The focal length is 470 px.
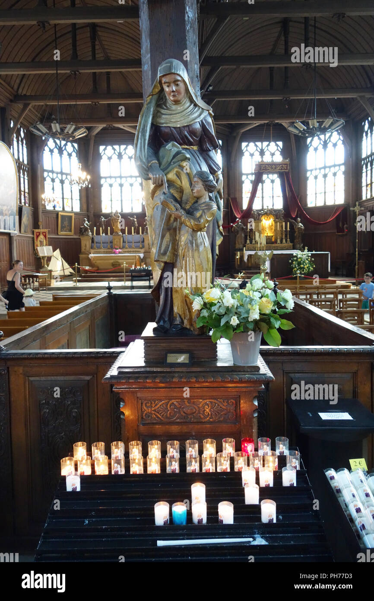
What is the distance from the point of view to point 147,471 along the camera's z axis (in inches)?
95.7

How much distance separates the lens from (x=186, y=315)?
2934 millimetres

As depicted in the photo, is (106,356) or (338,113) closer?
(106,356)

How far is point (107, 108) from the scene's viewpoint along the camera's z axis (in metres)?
19.6

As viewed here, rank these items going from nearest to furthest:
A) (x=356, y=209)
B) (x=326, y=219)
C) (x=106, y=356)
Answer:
1. (x=106, y=356)
2. (x=356, y=209)
3. (x=326, y=219)

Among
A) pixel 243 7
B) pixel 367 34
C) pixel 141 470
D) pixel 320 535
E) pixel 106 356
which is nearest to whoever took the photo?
pixel 320 535

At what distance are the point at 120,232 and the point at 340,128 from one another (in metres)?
9.95

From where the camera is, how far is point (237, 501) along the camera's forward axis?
2.16 metres

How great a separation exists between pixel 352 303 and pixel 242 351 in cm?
763

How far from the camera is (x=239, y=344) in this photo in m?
2.69

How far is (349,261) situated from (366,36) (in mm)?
7929

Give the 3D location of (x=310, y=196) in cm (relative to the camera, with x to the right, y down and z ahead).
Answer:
(554, -465, 2086)

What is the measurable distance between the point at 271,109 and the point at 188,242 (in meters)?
19.6

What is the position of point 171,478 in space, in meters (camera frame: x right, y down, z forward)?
(-0.08, 0.88, 2.30)

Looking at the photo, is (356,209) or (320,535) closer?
(320,535)

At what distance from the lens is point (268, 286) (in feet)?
9.23

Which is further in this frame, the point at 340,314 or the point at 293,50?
the point at 293,50

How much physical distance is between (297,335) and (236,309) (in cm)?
414

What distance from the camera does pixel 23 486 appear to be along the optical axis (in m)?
3.41

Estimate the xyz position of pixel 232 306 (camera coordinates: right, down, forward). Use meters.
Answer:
(0.26, 0.03, 2.62)

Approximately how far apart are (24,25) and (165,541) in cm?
1520

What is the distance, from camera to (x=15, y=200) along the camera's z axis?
14758 millimetres

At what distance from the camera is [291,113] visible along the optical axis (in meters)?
20.1
